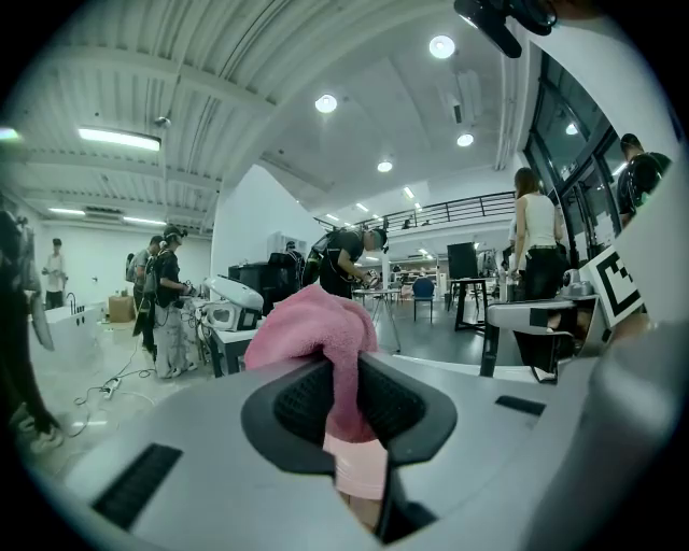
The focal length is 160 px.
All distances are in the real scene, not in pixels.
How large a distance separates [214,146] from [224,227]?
4.118 feet

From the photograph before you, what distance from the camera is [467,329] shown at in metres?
2.109

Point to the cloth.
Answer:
(312, 327)

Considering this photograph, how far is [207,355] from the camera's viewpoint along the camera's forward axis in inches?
61.93

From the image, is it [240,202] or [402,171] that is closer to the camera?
[240,202]

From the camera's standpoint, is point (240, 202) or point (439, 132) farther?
point (439, 132)

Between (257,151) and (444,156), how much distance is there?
23.330 ft

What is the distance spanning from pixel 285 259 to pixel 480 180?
7.700 meters

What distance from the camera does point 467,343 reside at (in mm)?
1655

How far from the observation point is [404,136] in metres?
4.633

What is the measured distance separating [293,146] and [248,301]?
6.434 m

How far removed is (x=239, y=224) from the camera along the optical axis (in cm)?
261.8

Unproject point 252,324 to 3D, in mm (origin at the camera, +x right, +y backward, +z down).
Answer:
(-621, -1005, 354)

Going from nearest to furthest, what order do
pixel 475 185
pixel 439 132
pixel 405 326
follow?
pixel 405 326 < pixel 439 132 < pixel 475 185

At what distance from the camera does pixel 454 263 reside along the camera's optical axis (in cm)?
213.0

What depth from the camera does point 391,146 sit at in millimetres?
5190

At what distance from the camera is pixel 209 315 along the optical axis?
789mm

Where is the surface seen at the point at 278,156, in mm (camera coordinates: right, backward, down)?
(-2555, -5370, -4557)
